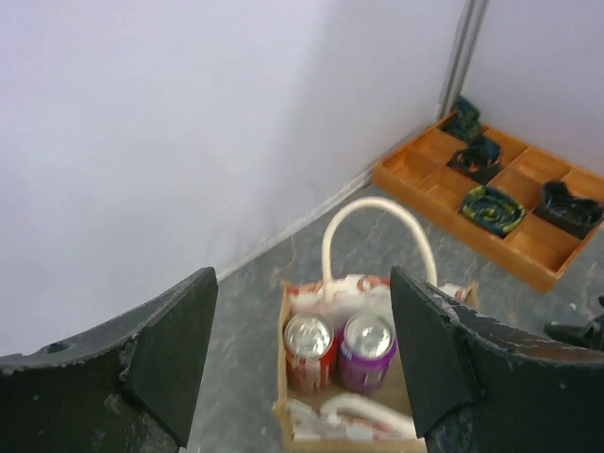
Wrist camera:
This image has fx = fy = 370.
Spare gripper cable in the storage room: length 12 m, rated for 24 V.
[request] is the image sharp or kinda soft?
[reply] It's a bit soft and low-res, but the main objects are still easy to make out.
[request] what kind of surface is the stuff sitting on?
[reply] A plain grey surface
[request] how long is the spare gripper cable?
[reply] 12 m
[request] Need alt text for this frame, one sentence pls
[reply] A two-fingered gripper hovers over a handled container holding two cans, with a divided orange tray of dark folded cloths behind it.
[request] How deep is the purple can seen at (x=367, y=345) relative to the fingertips, in the gripper's pointing direction in millimetres? Format: JSON
[reply] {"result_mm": 71}
